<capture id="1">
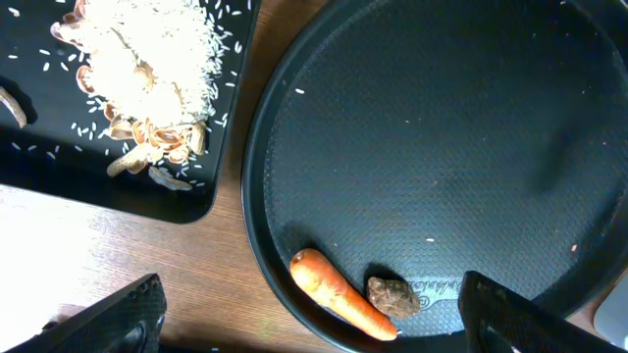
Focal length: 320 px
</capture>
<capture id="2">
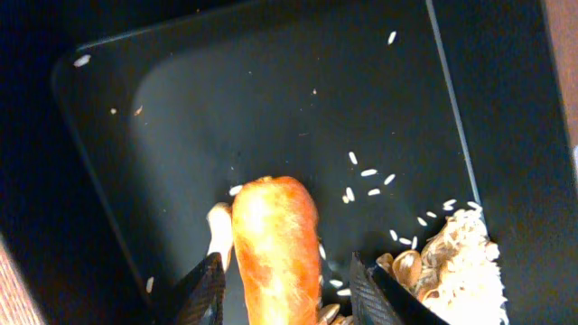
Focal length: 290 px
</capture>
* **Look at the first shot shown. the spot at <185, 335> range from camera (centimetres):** 30.5
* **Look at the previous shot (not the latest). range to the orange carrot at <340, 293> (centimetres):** 26.8
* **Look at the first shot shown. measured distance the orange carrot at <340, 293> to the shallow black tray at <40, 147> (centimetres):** 26.3
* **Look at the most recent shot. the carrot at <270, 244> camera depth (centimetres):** 10.0
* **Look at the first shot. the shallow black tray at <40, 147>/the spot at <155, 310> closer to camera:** spot at <155, 310>
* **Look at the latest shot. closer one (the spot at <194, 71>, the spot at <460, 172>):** spot at <194, 71>
